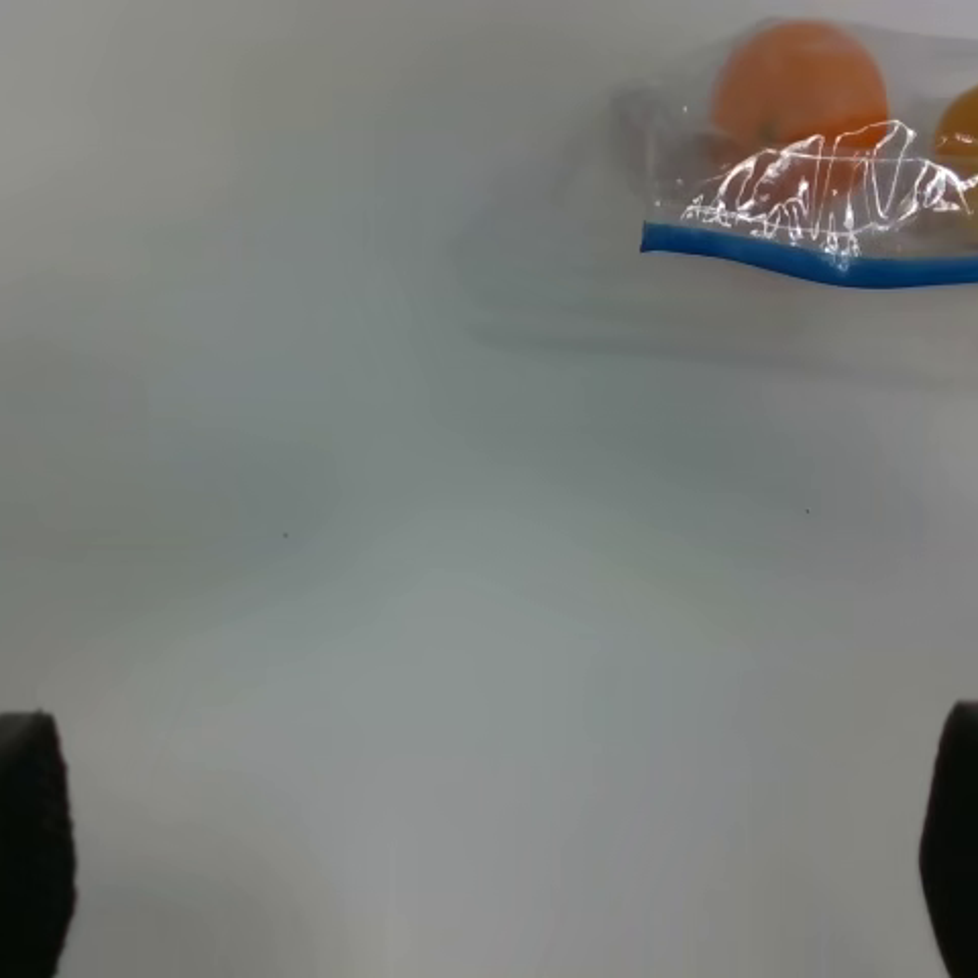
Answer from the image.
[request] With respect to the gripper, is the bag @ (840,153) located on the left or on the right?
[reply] right
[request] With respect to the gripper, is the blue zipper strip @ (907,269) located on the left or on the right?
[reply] right
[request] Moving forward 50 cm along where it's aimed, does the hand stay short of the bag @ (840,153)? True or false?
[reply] False.
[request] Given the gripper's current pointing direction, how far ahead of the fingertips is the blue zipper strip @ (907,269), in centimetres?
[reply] 39.9
